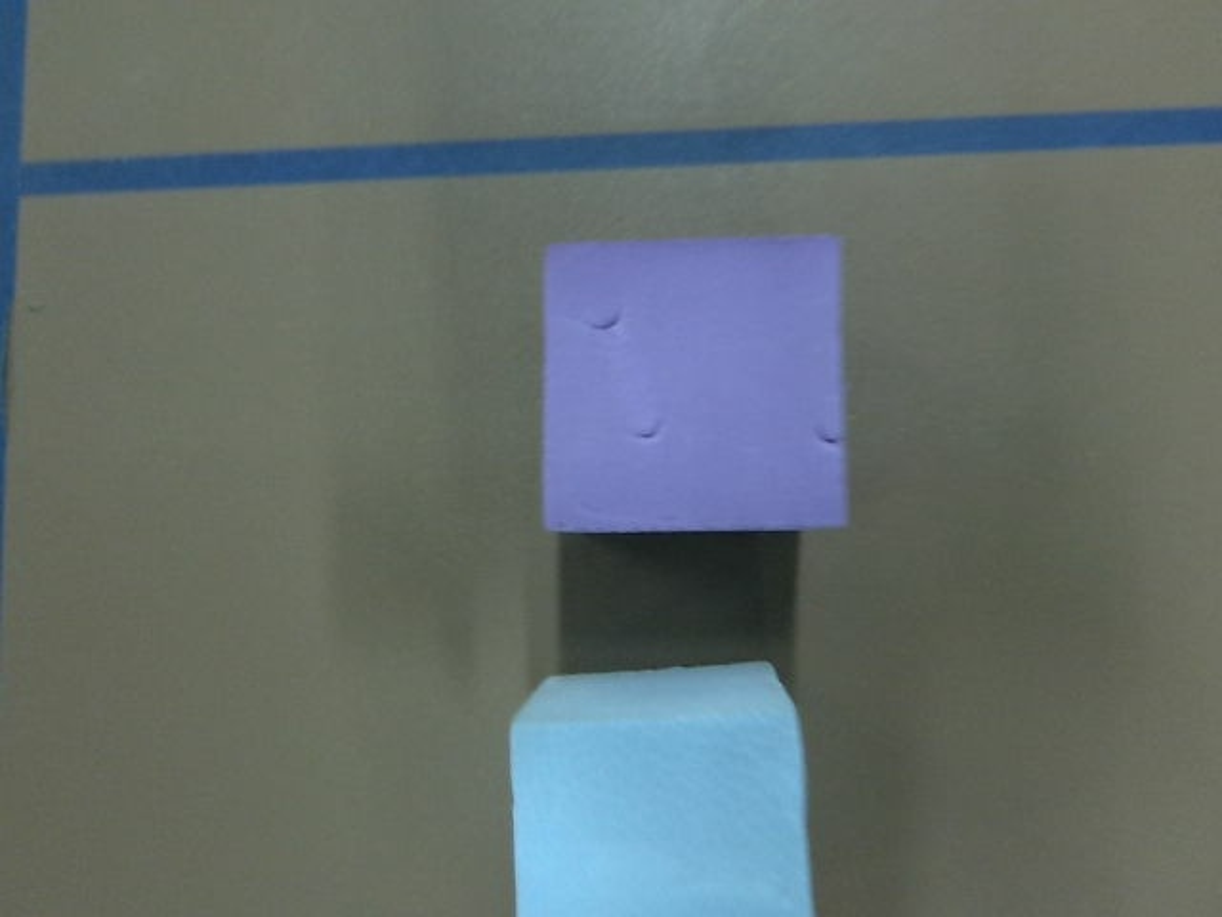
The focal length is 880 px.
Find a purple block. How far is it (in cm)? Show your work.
Position in the image: (694, 396)
Endpoints: (545, 388), (841, 381)
Size in the image = √((841 − 545)² + (388 − 381)²) = 296 px
Physical size ≈ 6.0 cm
Depth = focal length × physical size ÷ size in the image = 880 × 6.0 ÷ 296 = 17.8 cm
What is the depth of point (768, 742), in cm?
16.6
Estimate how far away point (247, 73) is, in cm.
25.6
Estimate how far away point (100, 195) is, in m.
0.257
